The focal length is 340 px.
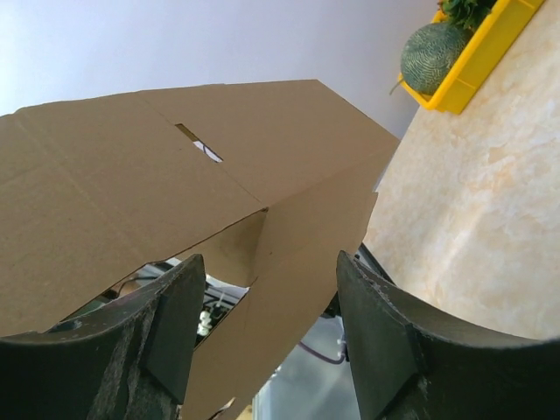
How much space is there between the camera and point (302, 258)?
0.691 feet

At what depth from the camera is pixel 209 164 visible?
14.4 centimetres

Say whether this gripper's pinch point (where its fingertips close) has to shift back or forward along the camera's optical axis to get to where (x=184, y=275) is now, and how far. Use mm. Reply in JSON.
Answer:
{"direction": "back", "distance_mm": 35}

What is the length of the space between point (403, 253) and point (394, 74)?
436 mm

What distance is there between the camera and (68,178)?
4.39 inches

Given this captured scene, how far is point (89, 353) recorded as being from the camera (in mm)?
55

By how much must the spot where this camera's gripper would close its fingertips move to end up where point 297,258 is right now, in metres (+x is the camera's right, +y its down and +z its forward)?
(0.014, 0.007, 0.052)

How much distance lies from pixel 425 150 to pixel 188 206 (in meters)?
0.626

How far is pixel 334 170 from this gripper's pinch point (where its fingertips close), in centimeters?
6.7

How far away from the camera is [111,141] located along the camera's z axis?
0.131 meters

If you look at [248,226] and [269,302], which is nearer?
[248,226]

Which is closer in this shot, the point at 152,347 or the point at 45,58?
the point at 152,347

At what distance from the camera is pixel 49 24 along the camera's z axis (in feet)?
2.384

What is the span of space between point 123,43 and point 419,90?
627 millimetres

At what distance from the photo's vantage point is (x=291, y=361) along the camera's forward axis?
0.866 m

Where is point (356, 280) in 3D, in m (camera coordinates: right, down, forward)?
(0.026, 0.023, 0.115)

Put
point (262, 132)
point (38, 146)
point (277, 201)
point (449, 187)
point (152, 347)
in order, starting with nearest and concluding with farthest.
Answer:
1. point (152, 347)
2. point (38, 146)
3. point (277, 201)
4. point (262, 132)
5. point (449, 187)

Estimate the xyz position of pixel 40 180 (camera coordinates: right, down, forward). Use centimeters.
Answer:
(-7.6, -1.0, 10.8)

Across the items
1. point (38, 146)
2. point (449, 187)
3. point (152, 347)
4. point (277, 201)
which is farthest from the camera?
point (449, 187)

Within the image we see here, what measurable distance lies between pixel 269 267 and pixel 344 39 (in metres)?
0.730

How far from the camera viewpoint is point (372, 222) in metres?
0.753

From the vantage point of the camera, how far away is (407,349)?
0.071 meters

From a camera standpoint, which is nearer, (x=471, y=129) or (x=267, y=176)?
(x=267, y=176)

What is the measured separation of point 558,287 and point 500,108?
28.9 cm

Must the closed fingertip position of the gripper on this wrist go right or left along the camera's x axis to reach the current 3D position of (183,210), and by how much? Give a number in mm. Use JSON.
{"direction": "left", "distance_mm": 30}

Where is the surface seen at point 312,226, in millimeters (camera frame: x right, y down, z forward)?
(19, 8, 196)

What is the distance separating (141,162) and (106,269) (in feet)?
0.160
